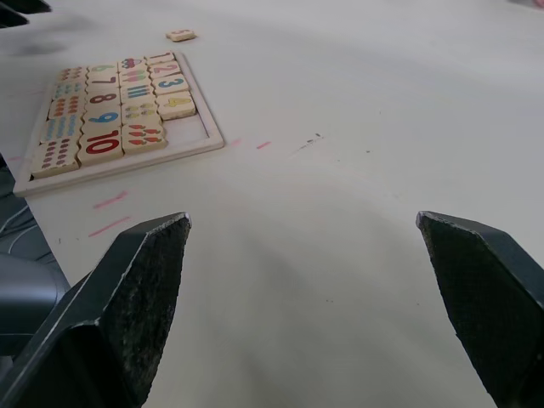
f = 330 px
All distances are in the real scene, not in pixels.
**Question:** How distant is the spot at (300, 212) from the spot at (303, 329)? Answer in a sentence.
**Answer:** The distance is about 0.064 metres.

**Question:** Report the depth value at the spot at (336, 231). Tell me briefly.
**Answer:** About 0.167 metres from the camera.

**Question:** how far is the spot at (366, 215) from the spot at (419, 223) in real life
Tell me briefly.
**Answer:** Best guess: 0.072 metres.

**Question:** Distance of the spot at (419, 223) from the lens? Answer in a sentence.
**Answer:** The depth is 0.103 metres.

**Question:** Say the depth of the spot at (303, 329). Answer in a sentence.
**Answer:** It's 0.131 metres away.

**Question:** Report the depth value at the spot at (128, 117). Tell me briefly.
**Answer:** 0.259 metres.

**Question:** What's the z-distance of the spot at (326, 147) from the camera? Tell me briefly.
**Answer:** Depth: 0.224 metres.

**Question:** Please estimate how far the spot at (326, 147) lies from the spot at (128, 117). Tell me briefly.
**Answer:** About 0.154 metres, straight-line.

